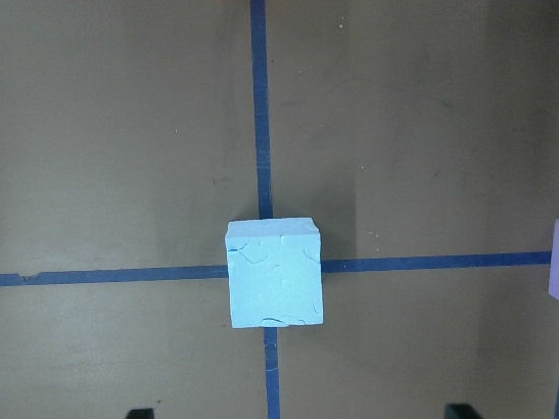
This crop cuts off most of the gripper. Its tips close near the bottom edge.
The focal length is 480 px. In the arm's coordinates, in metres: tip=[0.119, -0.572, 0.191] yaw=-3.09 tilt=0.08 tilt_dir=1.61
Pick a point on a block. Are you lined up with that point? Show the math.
Block: pixel (274, 254)
Where the gripper would land: (280, 292)
Offset right in the image ≈ -0.003 m
Offset up in the image ≈ 0.025 m
Image right, in the arm's axes = (cos(yaw), sin(yaw)) = (cos(-3.09), sin(-3.09)) = (-0.999, -0.052)
Image up, in the arm's axes = (-sin(yaw), cos(yaw)) = (0.052, -0.999)
Move = offset right × image right + offset up × image up = -0.003 × (-0.999, -0.052) + 0.025 × (0.052, -0.999) = (0.004, -0.025) m
Target = tip + move = (0.119, -0.572) + (0.004, -0.025) = (0.123, -0.597) m
Length of the move = √(0.004² + (-0.025)²) = 0.025 m
Lined up (within 0.02 m)? 0.025 ≥ 0.02, so no
